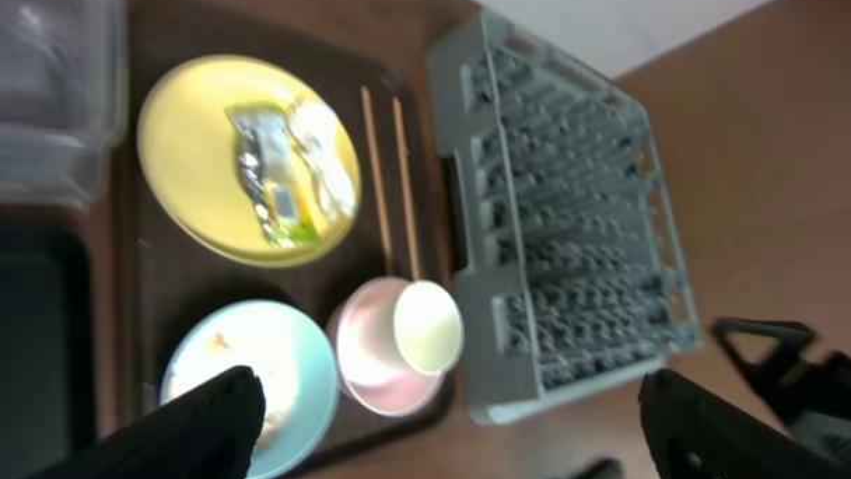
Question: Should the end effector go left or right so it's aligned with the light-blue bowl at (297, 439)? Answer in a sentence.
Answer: Compared with the jaws, the light-blue bowl is off to the left.

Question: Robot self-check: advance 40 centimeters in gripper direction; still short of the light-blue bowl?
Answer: No.

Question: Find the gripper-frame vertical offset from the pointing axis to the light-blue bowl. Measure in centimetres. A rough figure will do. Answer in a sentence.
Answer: Relative to where the jaws point in the wrist view, the light-blue bowl is 21 centimeters down.

